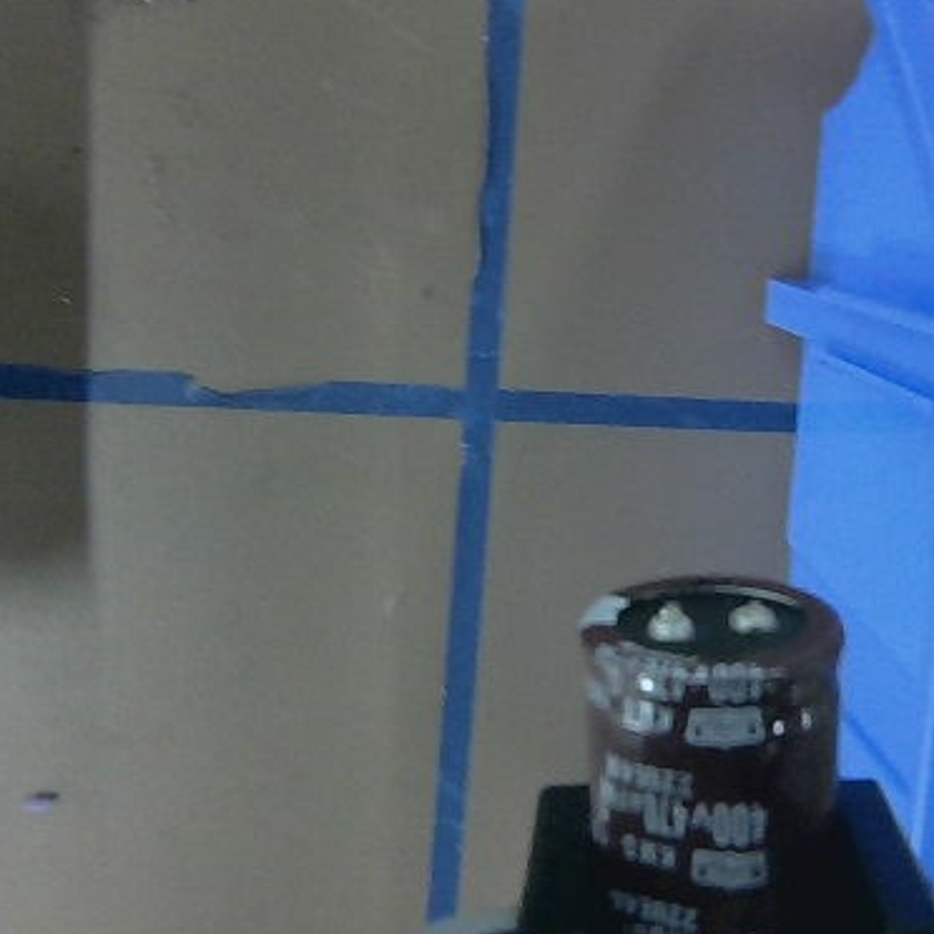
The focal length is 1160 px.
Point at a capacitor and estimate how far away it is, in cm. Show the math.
Pixel: (711, 674)
Edges: (591, 802), (834, 802)
Size in the image = 834 − 591 = 243 px
Real size ≈ 2.8 cm
Depth = focal length × real size / size in the image = 1160 × 2.8 / 243 = 13.4 cm
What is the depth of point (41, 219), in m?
0.32
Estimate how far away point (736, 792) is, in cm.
12.6
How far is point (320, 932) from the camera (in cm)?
37.7
